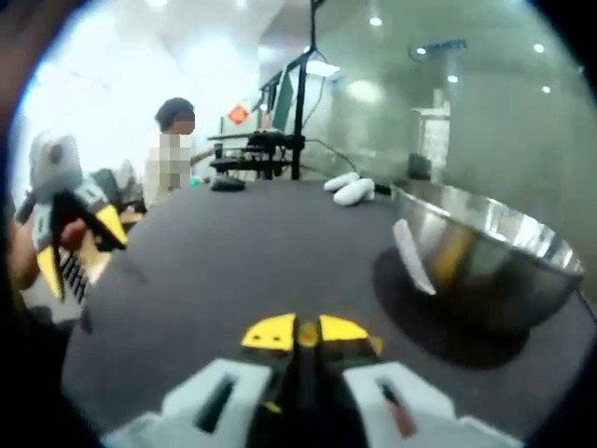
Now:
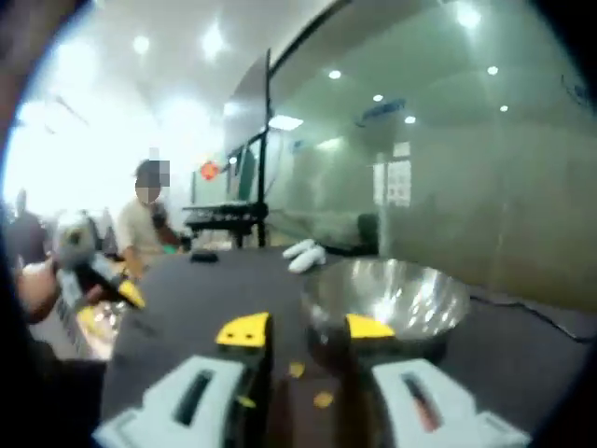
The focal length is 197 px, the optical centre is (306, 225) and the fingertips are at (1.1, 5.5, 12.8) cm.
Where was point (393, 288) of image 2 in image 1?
[492, 222]
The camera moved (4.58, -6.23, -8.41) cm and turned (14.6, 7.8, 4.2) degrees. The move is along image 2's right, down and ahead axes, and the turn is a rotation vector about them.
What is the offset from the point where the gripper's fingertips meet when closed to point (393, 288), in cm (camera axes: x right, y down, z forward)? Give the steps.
Same point in image 1: (492, 222)
Lens distortion: too large to triangulate
Estimated depth: about 26.6 cm
Right of the camera: about 13.1 cm
Down from the camera: about 9.5 cm
Offset = (right, down, depth) - fingertips = (13.1, 9.5, 26.6) - (1.1, 5.5, 12.8) = (12.0, 4.0, 13.8) cm
Would the fingertips close on that exact spot? no
